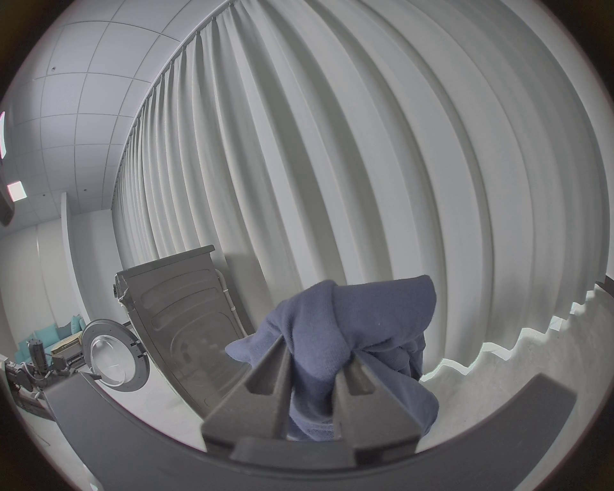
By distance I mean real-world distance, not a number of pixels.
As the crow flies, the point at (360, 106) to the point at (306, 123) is 8.0in.
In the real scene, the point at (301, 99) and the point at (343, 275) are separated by 27.7in, point to point.
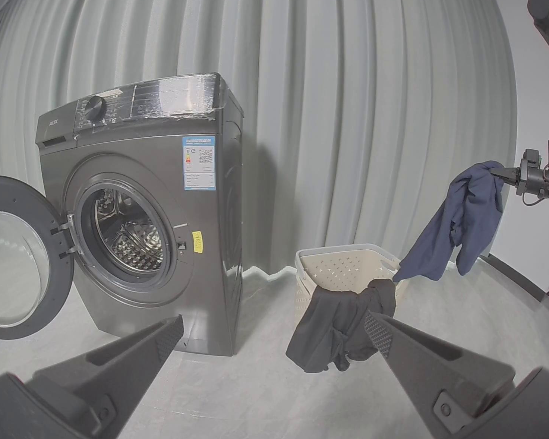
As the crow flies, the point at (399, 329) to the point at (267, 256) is 39.5in.
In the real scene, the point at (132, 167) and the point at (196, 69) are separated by 25.5in, point to point.
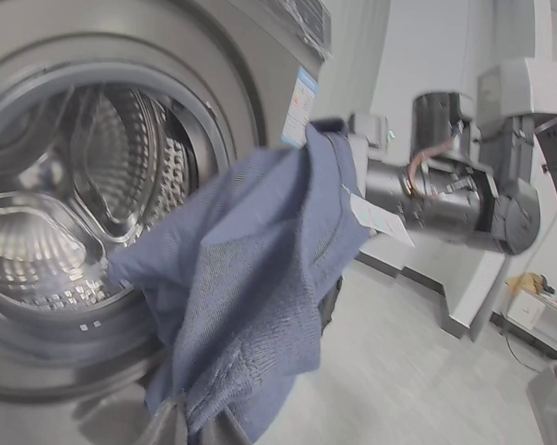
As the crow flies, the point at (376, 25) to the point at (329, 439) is 102.3in.
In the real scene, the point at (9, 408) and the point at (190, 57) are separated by 16.4in, point to point.
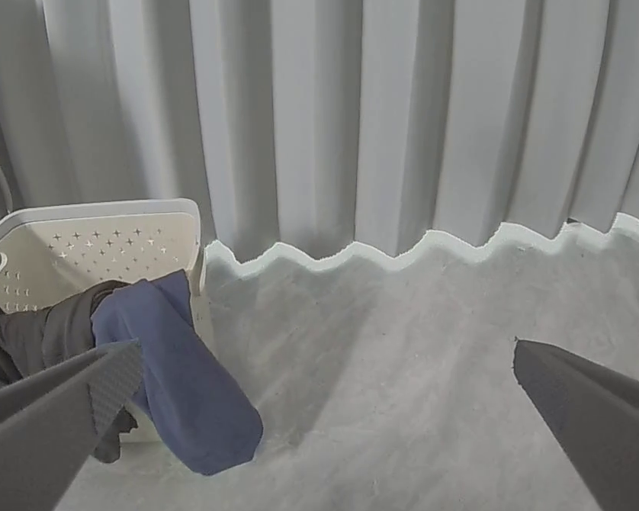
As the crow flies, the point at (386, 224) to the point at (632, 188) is 31.3in.
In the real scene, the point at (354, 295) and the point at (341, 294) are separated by 1.3in, point to point.
